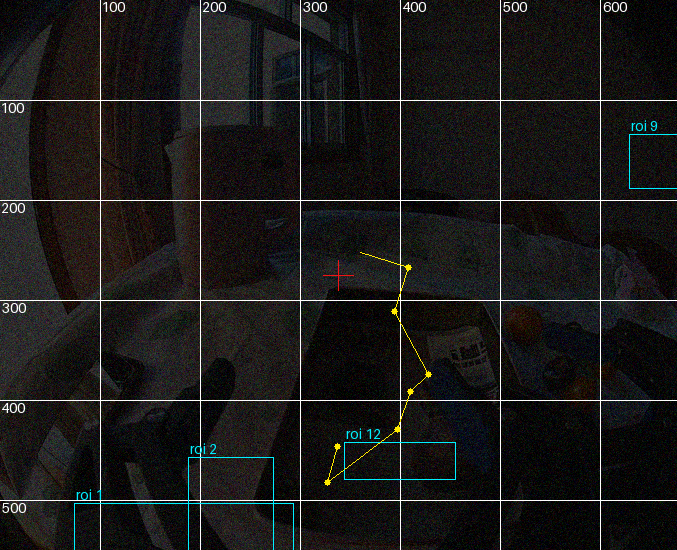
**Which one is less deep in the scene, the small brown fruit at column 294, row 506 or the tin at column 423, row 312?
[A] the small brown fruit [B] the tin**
A

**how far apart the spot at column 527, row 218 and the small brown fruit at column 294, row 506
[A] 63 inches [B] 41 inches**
A

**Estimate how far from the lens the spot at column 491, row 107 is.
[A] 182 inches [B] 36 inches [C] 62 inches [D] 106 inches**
C

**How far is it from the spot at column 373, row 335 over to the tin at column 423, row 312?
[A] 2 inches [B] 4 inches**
A

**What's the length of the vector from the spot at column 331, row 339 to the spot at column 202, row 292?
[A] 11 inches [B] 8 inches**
B

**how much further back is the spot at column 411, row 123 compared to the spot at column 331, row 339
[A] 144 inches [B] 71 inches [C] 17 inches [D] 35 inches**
B

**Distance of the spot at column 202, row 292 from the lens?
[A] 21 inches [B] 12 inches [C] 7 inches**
B

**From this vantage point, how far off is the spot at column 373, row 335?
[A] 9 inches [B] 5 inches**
A

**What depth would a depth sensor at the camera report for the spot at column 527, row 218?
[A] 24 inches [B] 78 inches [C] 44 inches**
C

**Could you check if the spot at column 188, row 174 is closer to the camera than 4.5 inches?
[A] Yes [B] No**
B

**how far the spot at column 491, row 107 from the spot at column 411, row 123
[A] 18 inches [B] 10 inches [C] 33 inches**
C

